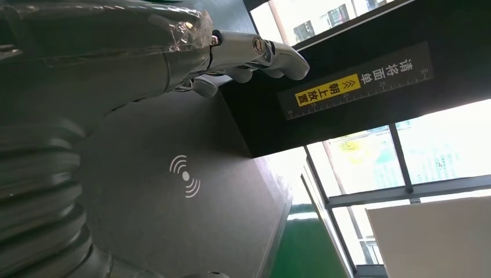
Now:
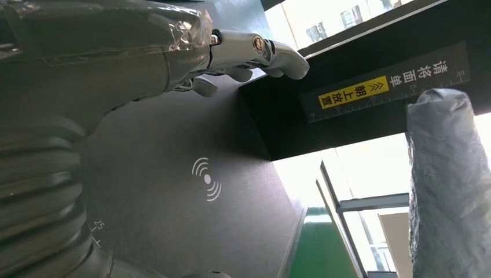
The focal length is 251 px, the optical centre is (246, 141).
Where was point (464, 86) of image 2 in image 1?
[428, 83]
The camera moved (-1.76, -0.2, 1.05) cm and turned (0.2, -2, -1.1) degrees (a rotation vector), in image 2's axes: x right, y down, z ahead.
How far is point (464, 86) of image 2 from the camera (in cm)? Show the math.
Match in image 1: (428, 83)
Lens distortion: small
Corrected for the turn = (428, 83) rotated by (-0.2, 2, 1.1) degrees = (443, 86)
Disparity in x = 443 - 464 = -21 px
Pixels from centre = 443 - 246 = 197 px
Depth = (focal length · move right - pixels from centre · move ahead) / disparity = (251 · (-1.76) - 197 · 1.05) / (-21) = (-441.76 - 206.85) / (-21) = -648.61 / (-21) = 30.9 cm
